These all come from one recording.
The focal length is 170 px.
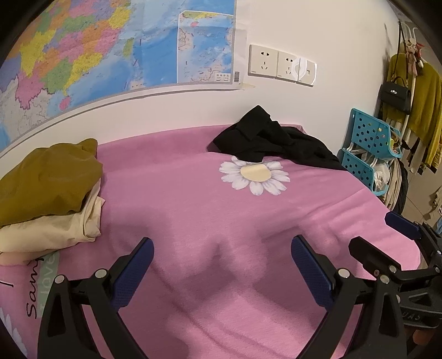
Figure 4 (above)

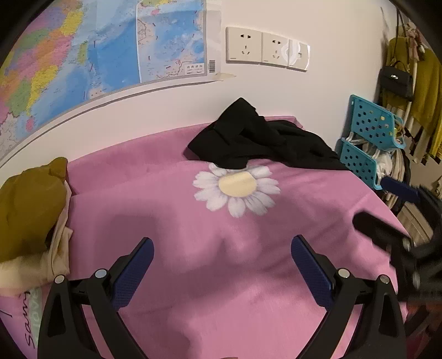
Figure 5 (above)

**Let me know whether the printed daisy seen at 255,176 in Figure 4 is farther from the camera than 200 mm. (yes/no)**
yes

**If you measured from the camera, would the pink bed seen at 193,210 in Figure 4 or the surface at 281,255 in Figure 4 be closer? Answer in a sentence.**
In the depth comparison of the pink bed seen at 193,210 in Figure 4 and the surface at 281,255 in Figure 4, the closer one is the surface at 281,255 in Figure 4.

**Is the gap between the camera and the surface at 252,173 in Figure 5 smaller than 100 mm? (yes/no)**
no

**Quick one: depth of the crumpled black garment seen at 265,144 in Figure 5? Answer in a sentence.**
Measured from the camera, the crumpled black garment seen at 265,144 in Figure 5 is 284 mm away.

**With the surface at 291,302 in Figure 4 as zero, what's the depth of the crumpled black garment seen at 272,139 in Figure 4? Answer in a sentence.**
The depth offset of the crumpled black garment seen at 272,139 in Figure 4 relative to the surface at 291,302 in Figure 4 is 206 mm.

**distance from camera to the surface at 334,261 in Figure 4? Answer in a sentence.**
Looking through the camera, the surface at 334,261 in Figure 4 is about 166 mm away.

